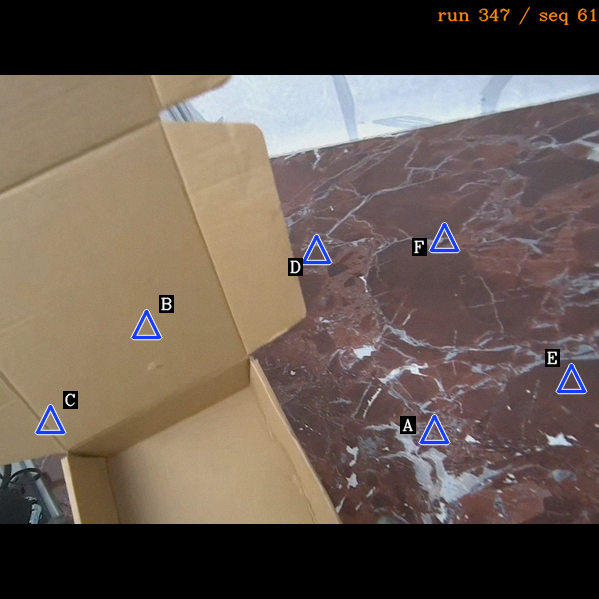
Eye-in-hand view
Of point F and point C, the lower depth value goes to point C.
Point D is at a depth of 0.524 meters.
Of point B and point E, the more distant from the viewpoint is point E.
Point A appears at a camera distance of 0.316 meters.
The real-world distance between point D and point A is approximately 0.279 meters.
